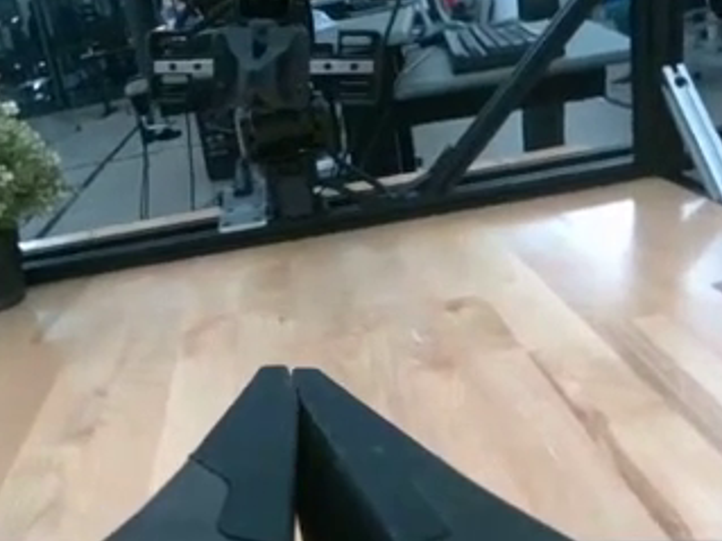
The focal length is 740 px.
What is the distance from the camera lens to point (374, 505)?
67mm

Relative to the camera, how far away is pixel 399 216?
776mm

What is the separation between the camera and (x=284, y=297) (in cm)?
62.3

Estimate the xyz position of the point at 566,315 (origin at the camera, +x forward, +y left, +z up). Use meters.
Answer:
(0.531, -0.136, -0.031)

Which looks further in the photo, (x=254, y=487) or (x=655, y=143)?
(x=655, y=143)

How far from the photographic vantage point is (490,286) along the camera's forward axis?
59.6 cm

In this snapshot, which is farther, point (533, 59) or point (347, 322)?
point (533, 59)

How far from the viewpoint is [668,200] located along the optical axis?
2.360 feet

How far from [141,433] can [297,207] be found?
36.6 cm

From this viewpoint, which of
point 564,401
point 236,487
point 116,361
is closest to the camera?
point 236,487

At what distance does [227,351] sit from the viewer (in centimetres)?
54.3

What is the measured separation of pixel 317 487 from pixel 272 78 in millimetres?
493

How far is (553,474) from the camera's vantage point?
37.7 centimetres

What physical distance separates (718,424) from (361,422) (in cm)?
36.6

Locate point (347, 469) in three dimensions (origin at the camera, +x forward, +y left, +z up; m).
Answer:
(0.075, 0.002, -0.020)

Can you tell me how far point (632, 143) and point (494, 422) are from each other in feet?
1.62

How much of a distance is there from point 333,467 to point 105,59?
5.06m

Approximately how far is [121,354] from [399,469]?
1.724ft

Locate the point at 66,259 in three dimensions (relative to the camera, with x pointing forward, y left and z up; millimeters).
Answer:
(756, 319, 12)

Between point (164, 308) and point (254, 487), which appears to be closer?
point (254, 487)

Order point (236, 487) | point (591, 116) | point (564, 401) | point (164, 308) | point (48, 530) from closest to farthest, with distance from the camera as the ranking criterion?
point (236, 487) < point (48, 530) < point (564, 401) < point (164, 308) < point (591, 116)

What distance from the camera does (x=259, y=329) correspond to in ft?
1.87

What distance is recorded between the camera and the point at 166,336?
0.58 m
